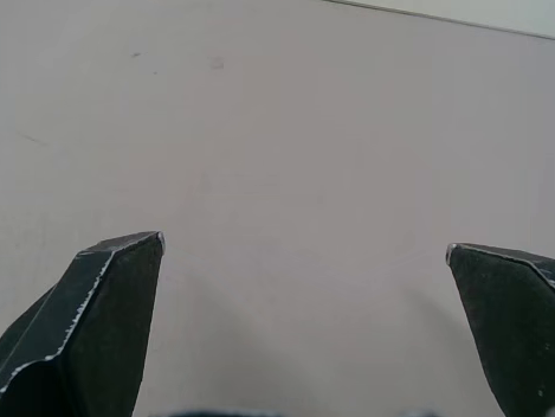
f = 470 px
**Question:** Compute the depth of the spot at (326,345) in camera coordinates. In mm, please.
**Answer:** 124 mm

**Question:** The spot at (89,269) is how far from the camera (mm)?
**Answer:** 70 mm

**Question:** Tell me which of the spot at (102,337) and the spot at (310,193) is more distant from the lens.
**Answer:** the spot at (310,193)

